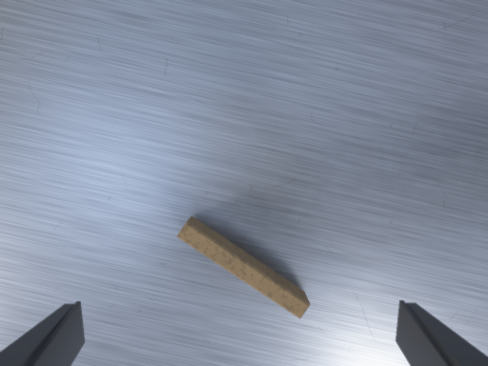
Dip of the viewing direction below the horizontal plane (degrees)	86 deg
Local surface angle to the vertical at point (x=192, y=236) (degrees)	90 deg
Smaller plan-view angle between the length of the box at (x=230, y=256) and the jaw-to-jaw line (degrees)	34 deg
